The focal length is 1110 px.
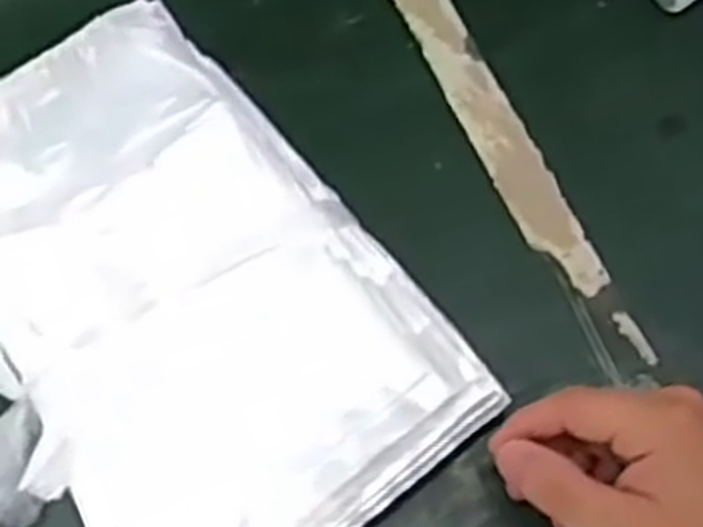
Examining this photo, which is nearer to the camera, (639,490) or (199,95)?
(639,490)

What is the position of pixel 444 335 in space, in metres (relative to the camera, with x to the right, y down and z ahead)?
(0.041, 0.031, 0.482)

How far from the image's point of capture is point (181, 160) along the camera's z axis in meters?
0.50

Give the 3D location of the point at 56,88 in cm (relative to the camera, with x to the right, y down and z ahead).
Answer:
(-13.3, -8.0, 52.7)

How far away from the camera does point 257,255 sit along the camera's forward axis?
1.599 ft

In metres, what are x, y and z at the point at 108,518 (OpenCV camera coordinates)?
(-0.097, 0.102, 0.463)

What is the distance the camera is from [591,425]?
433 millimetres

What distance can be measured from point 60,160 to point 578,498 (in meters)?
0.27

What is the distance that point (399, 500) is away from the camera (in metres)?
0.49

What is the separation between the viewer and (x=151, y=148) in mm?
504

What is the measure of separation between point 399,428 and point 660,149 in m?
0.23

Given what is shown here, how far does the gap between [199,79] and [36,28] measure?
0.372ft

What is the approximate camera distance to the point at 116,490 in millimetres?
463

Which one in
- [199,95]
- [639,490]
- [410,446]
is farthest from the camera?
[199,95]

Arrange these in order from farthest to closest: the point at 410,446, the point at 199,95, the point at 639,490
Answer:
the point at 199,95, the point at 410,446, the point at 639,490

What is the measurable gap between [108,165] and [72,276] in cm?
5.2

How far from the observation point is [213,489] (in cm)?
46.1

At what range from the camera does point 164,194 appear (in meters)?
0.49

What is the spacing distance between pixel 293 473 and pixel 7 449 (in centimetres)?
12.0

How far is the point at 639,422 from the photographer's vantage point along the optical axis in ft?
1.39

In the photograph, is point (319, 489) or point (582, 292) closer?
point (319, 489)

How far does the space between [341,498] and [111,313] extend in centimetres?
12.4

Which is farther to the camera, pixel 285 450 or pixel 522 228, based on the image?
pixel 522 228
